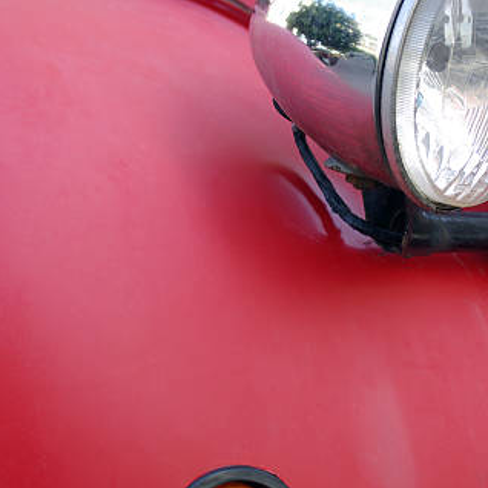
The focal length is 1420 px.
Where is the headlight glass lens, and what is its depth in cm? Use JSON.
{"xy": [478, 69], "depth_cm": 81.9}
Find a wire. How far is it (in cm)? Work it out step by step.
Position in the image: (338, 200)
Edges: (275, 106), (398, 250)
Size in the image = √((398 − 275)² + (250 − 106)²) = 189 px
Physical size ≈ 12.1 cm
Distance = focal length × physical size ÷ size in the image = 1420 × 12.1 ÷ 189 = 90.9 cm
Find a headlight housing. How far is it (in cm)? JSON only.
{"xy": [418, 49], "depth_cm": 79.0}
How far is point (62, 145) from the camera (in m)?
0.85
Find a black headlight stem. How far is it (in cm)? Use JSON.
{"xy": [433, 226], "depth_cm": 91.2}
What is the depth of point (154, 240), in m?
0.84
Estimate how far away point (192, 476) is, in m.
0.80
